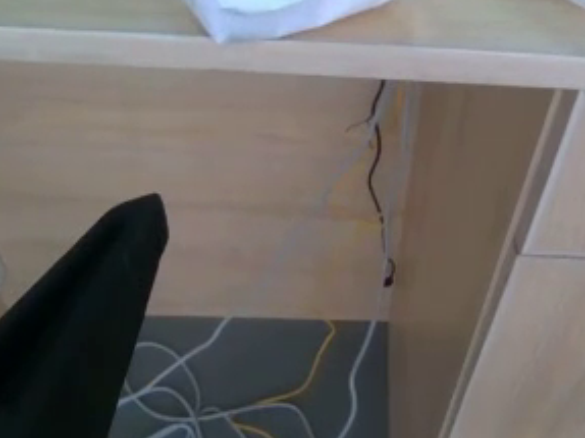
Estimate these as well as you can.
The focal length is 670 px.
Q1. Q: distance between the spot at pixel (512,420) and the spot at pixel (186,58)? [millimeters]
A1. 444 mm.

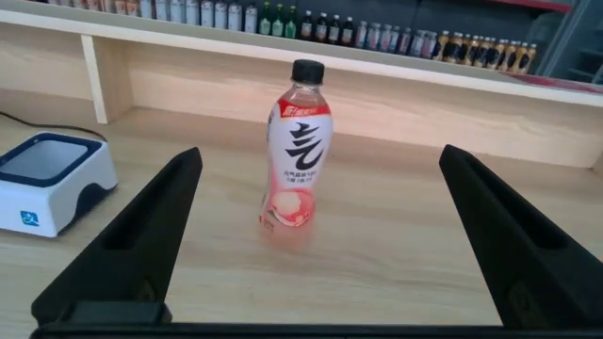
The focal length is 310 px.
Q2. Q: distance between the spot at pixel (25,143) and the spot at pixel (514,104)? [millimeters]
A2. 770 mm.

